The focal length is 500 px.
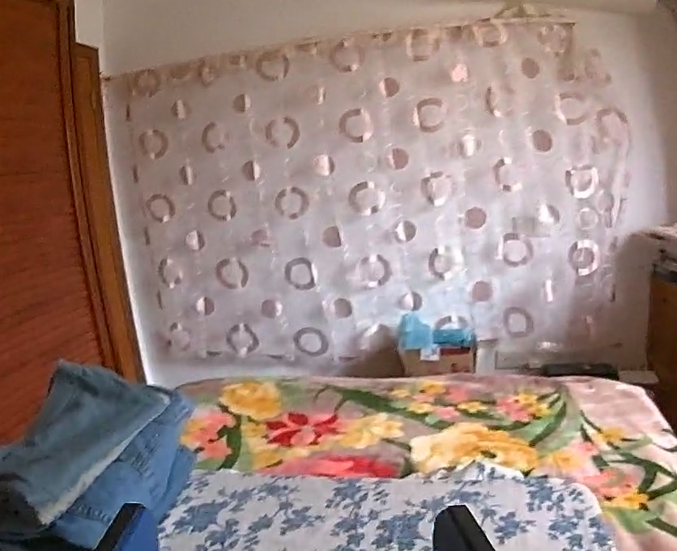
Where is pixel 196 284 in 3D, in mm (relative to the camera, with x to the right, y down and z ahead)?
(-660, 31, 2365)

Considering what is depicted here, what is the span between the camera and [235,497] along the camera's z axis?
1.712ft

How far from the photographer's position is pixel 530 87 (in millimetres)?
1988

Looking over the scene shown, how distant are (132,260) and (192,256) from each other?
1.092 ft

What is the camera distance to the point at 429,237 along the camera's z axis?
216.9 centimetres

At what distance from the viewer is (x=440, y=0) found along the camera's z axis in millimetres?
2001

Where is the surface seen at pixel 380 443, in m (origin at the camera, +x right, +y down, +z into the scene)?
(0.100, 0.383, 1.146)

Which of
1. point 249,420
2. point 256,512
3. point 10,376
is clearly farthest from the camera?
point 249,420

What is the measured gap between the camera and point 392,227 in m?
2.19

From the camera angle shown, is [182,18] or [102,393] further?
[182,18]

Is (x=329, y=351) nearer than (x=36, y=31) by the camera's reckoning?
No

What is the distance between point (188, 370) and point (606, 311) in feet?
6.48

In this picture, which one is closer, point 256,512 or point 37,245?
point 256,512

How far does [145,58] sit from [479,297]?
1.91 meters

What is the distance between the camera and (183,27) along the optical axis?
7.273ft

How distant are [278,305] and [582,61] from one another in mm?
1755

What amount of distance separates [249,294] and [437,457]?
4.729 feet

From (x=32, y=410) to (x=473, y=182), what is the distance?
1799 millimetres

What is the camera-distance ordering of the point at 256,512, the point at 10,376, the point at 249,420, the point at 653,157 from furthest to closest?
1. the point at 653,157
2. the point at 249,420
3. the point at 10,376
4. the point at 256,512

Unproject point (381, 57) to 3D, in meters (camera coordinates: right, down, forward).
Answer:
(0.194, -0.944, 2.079)

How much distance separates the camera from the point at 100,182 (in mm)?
2160

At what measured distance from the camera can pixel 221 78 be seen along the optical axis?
2206mm

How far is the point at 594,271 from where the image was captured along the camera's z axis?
203.3cm
